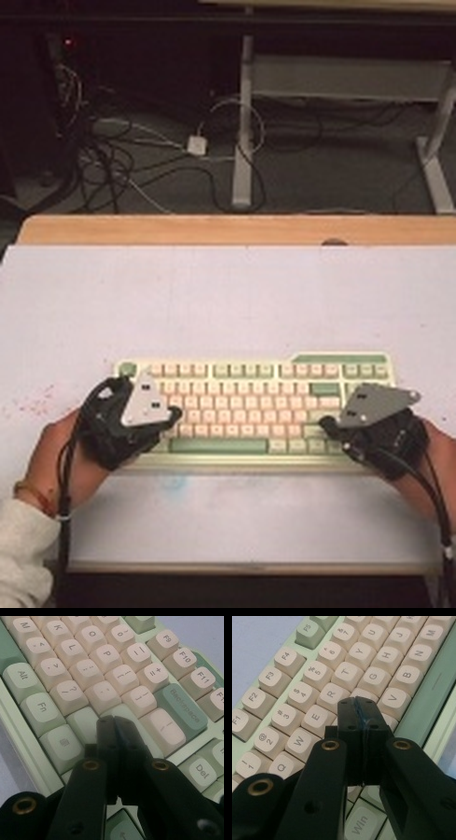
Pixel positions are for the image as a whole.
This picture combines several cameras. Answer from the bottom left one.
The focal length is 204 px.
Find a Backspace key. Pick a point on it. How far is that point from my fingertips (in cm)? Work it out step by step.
Where the fingertips would meet: pixel (112, 739), depth ~ 11.2 cm
Backspace key: pixel (181, 709), depth ~ 12.4 cm
Ahead = object depth - fingertip depth = 12.4 - 11.2 = 1.2 cm
Right of the fingertips ~ 4.3 cm
Down from the fingertips ~ -1.8 cm
Total distance = sqrt(ahead**2 + right**2 + down**2) = sqrt(1.2**2 + 4.3**2 + (-1.8)**2) = 4.8 cm
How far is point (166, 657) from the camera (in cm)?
14.5
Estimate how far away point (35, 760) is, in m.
0.105
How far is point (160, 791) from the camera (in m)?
0.060
